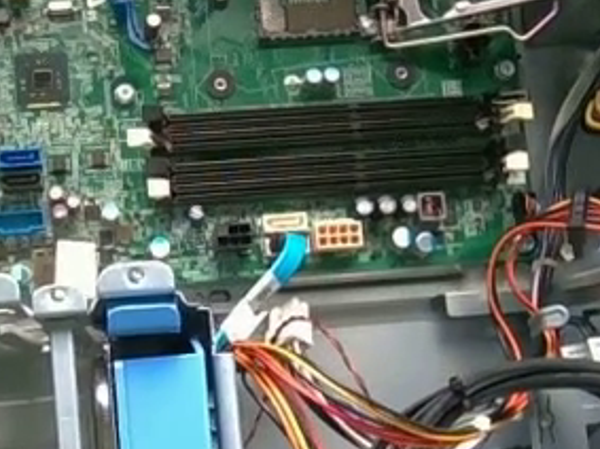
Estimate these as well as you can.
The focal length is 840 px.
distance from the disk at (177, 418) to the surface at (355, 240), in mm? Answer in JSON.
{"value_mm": 172}

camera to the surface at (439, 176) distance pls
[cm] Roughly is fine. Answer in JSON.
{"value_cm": 36}

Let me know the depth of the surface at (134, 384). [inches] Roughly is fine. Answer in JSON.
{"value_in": 7}

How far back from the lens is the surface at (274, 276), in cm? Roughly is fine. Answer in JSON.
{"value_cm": 29}

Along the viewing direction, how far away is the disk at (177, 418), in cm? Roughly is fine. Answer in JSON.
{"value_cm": 19}

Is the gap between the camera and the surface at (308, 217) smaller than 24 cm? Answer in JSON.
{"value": false}

